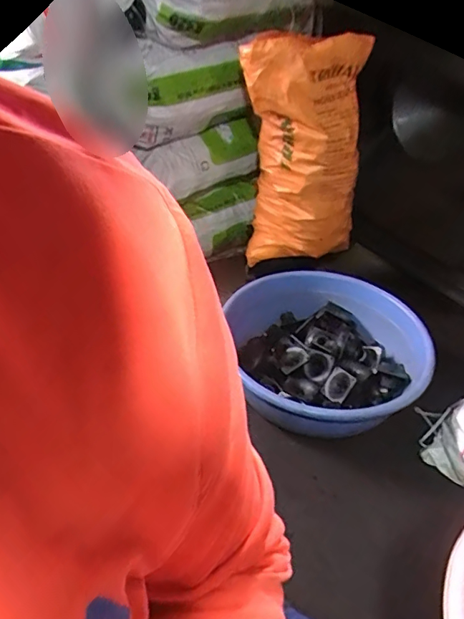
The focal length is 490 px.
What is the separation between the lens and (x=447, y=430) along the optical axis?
1.384 meters

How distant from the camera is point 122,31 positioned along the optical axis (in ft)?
5.500

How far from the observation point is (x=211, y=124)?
2.108 meters

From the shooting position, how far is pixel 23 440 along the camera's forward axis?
6.26 inches

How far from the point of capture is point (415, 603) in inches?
47.73

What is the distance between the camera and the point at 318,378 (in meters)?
1.477

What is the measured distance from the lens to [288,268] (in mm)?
1826

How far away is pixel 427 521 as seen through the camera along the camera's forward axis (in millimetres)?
1288

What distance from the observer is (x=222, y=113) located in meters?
2.037

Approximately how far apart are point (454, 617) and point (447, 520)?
82.1cm

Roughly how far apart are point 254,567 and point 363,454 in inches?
50.86

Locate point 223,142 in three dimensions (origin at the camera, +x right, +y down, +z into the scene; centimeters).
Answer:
(-3.8, -71.2, 209.4)

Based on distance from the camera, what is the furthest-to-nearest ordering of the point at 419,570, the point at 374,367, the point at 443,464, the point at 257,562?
1. the point at 374,367
2. the point at 443,464
3. the point at 419,570
4. the point at 257,562

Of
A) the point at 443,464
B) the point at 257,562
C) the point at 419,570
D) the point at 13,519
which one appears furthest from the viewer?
the point at 443,464

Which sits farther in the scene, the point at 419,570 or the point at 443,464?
the point at 443,464

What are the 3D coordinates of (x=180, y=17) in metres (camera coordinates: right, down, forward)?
(-0.168, -0.959, 1.608)

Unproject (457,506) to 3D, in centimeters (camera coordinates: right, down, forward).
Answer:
(59.3, 51.9, 128.8)

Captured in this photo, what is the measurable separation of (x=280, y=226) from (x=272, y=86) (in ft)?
1.611

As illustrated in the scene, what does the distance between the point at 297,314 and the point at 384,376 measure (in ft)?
1.442

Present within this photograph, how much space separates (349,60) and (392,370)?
1229 mm

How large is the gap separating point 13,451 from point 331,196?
1.642 meters

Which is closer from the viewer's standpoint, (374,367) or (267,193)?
(374,367)

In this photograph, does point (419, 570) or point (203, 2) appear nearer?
point (419, 570)
